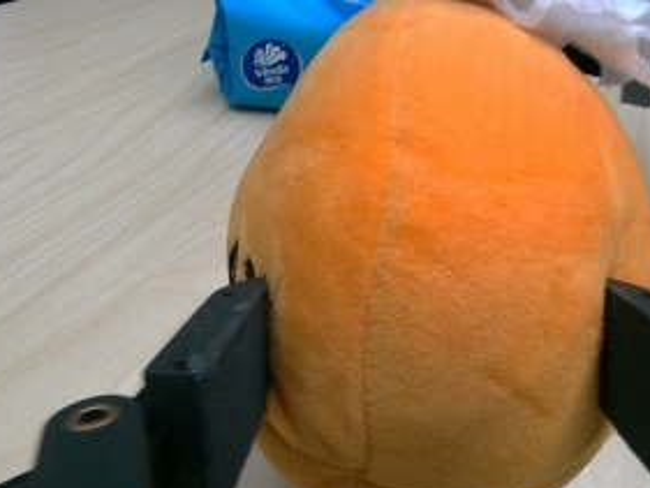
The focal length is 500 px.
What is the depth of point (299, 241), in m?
0.083
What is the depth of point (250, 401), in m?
0.081
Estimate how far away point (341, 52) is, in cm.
9.3
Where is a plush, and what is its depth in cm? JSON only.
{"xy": [440, 232], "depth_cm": 7.6}
